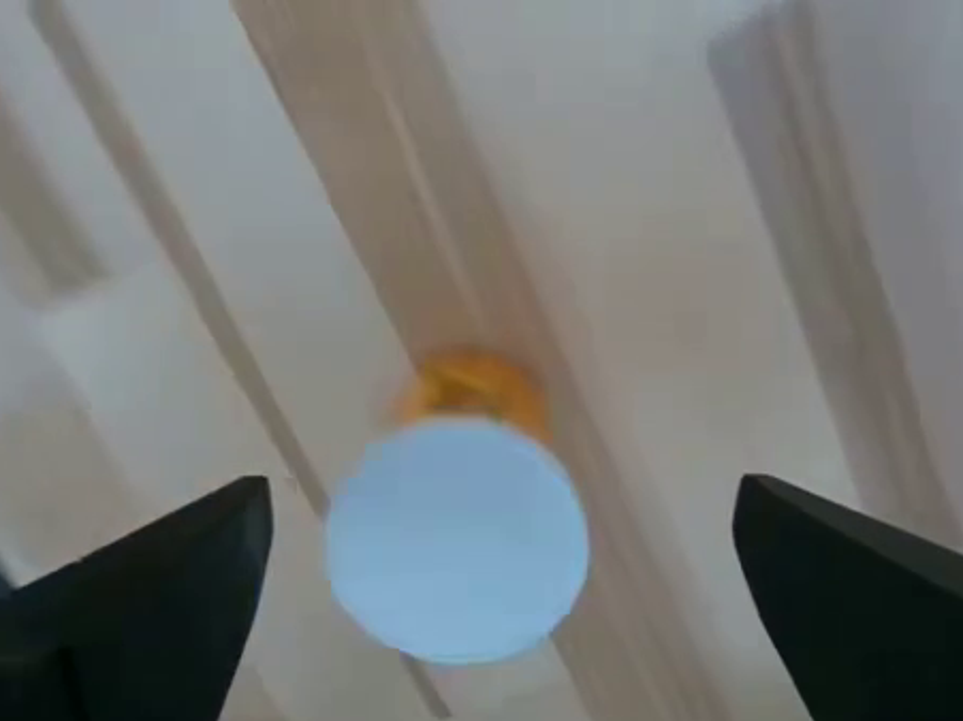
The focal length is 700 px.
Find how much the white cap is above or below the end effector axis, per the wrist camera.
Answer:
Down 11 mm
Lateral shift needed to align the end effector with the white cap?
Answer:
Left 8 mm
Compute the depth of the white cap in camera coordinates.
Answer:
121 mm
